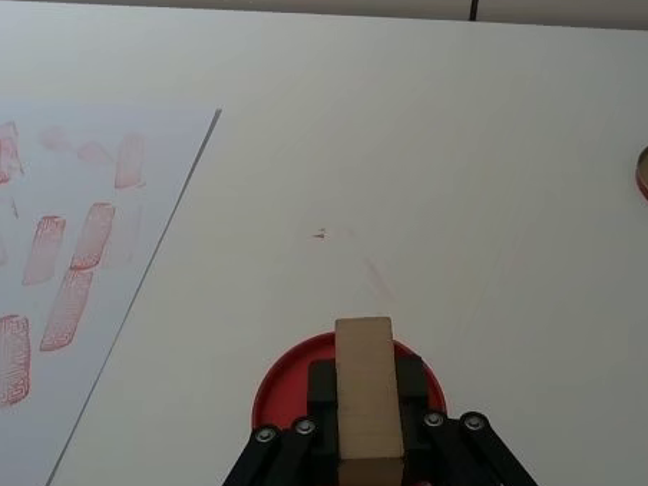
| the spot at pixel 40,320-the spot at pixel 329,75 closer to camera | spot at pixel 40,320 |
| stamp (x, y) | 364,373 |
